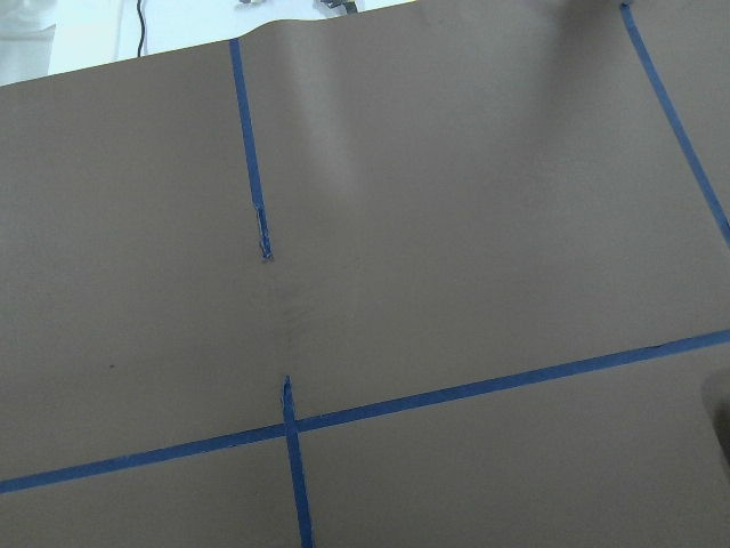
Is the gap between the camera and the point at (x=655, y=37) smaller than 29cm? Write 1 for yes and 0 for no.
0
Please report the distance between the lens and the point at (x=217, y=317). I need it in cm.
46.4cm
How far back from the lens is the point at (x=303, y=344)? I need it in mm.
452mm
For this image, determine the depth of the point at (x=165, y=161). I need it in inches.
20.4in
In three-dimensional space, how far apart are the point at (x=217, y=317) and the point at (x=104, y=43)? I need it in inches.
17.6in
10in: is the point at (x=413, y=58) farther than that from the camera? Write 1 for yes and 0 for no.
1
